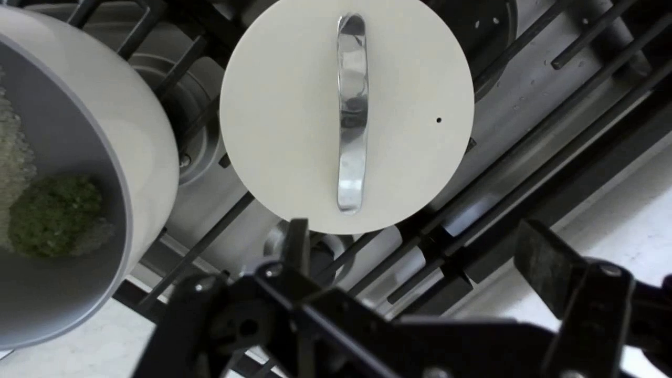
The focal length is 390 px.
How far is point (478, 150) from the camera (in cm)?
37.6
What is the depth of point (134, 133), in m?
0.217
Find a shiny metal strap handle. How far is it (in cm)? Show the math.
Pixel: (350, 43)
Endpoints: (340, 113), (367, 113)
Apparent size = 367 - 340 = 27 px
Physical size: about 2.0 cm
Distance = focal length * physical size / apparent size = 390 * 2.0 / 27 = 28.9 cm
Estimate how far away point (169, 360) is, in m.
0.081
